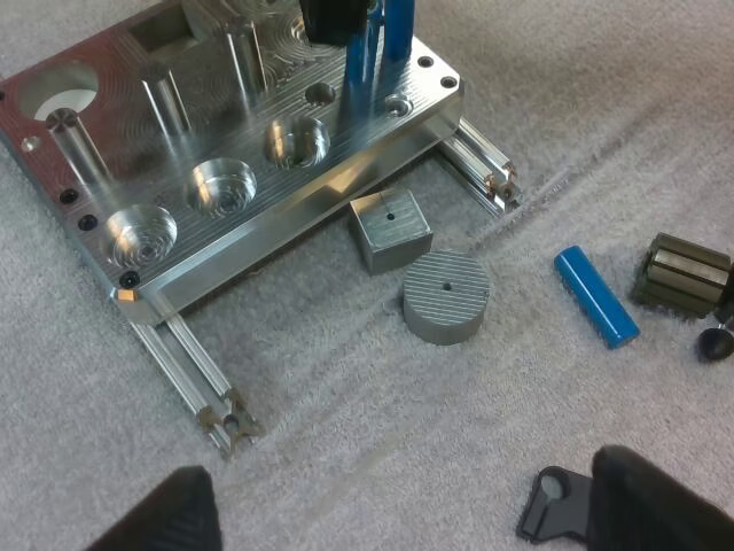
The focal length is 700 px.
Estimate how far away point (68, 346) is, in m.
0.41
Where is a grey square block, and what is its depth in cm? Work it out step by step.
Position in the image: (393, 234)
Opposite edges: (357, 241), (423, 216)
Span in pixels = sqrt((423 - 357)**2 + (241 - 216)**2) = 71 px
Physical span ~ 4.3 cm
Distance from the camera = focal length * physical span / span in pixels = 700 * 4.3 / 71 = 42.4 cm
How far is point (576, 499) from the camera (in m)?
0.36
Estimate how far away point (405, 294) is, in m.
0.40
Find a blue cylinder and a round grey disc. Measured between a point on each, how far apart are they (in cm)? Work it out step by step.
Blue cylinder: pixel (604, 310), depth ~ 40.7 cm
Round grey disc: pixel (447, 284), depth ~ 40.0 cm
Offset across the image ~ 9.3 cm
Depth offset = 40.7 - 40.0 = 0.7 cm
Total distance = sqrt(offset across the image**2 + depth offset**2) = sqrt(9.3**2 + 0.7**2) = 9.3 cm
